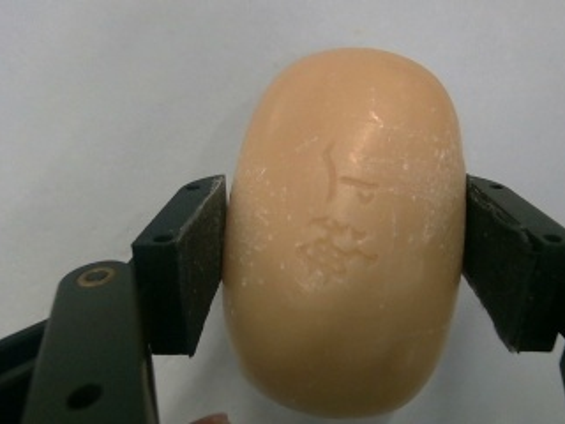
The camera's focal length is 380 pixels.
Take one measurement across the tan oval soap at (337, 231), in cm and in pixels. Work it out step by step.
Physical span ~ 5.5 cm
Edge pixels: (226, 224), (462, 240)
Apparent span = sqrt((462 - 226)**2 + (240 - 224)**2) = 237 px
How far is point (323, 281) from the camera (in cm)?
7.6
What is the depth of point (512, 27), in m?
0.13
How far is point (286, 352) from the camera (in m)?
0.08
